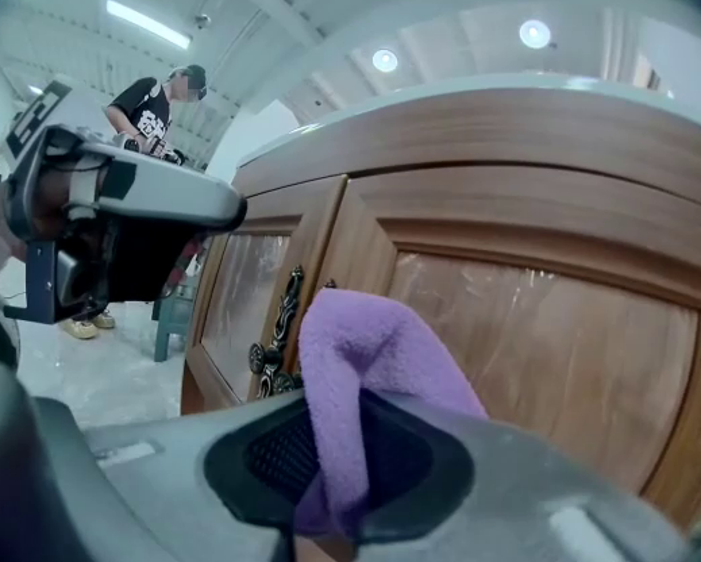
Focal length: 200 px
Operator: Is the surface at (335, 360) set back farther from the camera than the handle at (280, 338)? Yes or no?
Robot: no
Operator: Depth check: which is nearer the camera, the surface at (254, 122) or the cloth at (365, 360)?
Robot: The cloth at (365, 360), it seems.
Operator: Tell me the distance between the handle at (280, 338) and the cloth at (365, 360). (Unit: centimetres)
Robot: The distance is about 7.7 centimeters.
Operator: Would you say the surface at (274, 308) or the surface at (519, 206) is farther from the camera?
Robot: The surface at (274, 308), I'd say.
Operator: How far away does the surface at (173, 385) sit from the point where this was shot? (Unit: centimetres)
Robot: 62.1 centimeters from the camera.
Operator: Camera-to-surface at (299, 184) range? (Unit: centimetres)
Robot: Approximately 18.5 centimeters.
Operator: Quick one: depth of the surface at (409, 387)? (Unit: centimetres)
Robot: Maybe 8.7 centimeters.
